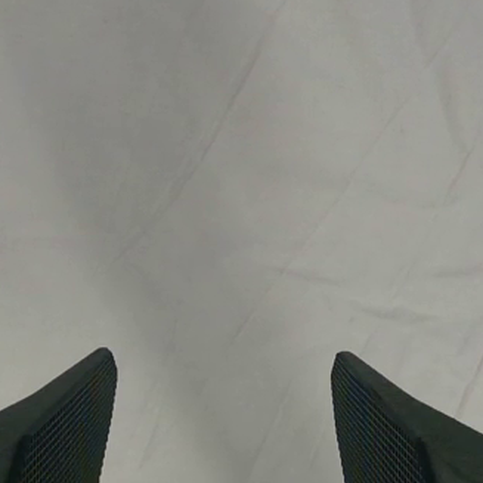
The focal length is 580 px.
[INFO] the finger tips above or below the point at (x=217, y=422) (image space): above
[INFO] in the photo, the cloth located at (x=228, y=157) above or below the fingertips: above
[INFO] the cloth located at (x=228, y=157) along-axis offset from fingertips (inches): 6.8
